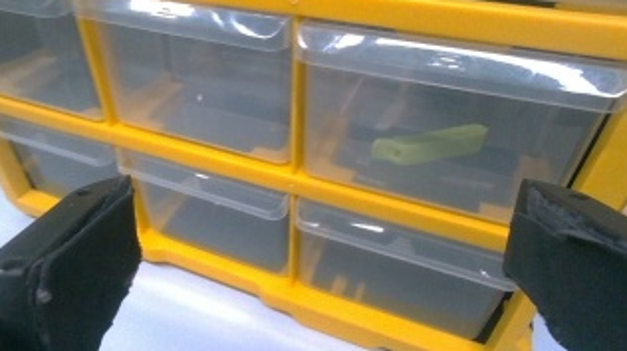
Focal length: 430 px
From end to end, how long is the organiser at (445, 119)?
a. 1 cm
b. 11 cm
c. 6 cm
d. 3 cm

b.

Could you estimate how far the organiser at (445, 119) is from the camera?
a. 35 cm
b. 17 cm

b.

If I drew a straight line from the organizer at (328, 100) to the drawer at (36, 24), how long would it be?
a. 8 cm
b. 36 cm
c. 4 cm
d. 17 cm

d.

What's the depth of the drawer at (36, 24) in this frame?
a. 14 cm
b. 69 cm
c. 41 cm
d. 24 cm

d.

